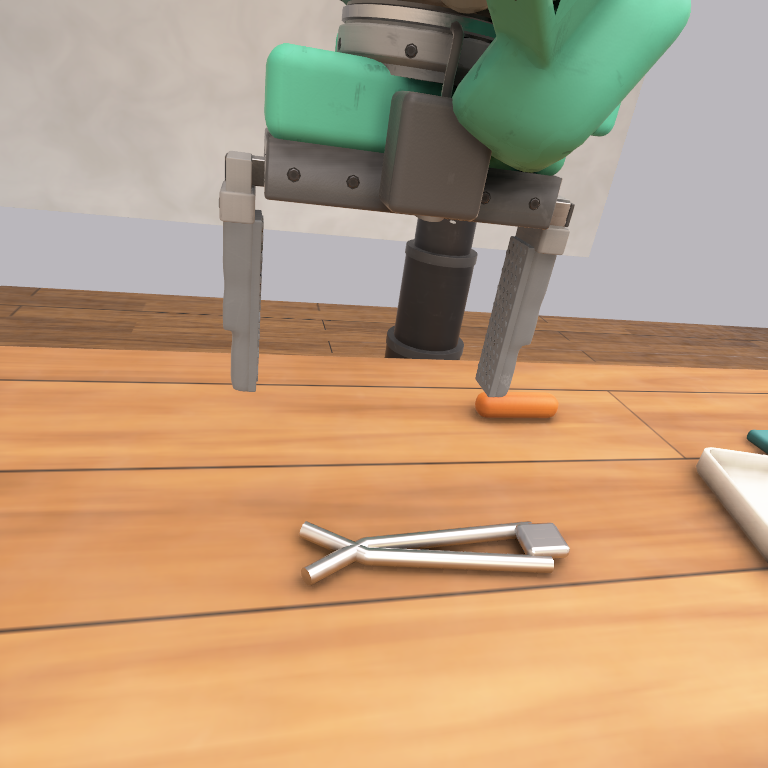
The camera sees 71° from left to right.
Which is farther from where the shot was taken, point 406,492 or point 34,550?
point 406,492

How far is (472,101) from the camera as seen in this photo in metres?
0.155

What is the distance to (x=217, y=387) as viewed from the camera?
46.5cm

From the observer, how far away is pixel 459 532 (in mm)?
330

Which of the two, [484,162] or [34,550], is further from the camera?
[34,550]

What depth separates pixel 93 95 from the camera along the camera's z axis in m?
3.665

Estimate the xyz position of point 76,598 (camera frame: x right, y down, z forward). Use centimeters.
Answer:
(-15.1, 10.6, 26.6)

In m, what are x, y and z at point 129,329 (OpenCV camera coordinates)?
(-1.108, -0.237, 2.353)

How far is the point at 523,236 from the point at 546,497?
21.6cm

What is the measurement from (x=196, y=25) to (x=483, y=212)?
4.309m

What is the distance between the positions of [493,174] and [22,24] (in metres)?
4.532

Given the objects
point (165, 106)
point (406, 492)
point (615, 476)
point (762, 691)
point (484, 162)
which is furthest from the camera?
point (165, 106)

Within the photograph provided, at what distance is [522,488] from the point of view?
0.395 m

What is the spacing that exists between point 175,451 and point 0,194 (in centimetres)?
451.8

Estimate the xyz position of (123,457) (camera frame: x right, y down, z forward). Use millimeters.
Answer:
(-176, 50, 366)

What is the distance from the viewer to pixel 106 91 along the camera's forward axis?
3670 mm

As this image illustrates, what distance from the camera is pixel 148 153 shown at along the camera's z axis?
389.6 centimetres

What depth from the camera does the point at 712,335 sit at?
3.406 m

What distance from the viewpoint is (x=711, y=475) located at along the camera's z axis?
42.3 centimetres

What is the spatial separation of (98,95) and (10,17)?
596 millimetres

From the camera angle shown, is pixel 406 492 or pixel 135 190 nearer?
pixel 406 492

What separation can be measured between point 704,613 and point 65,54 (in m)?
4.550

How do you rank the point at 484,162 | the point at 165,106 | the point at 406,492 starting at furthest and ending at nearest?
the point at 165,106 → the point at 406,492 → the point at 484,162
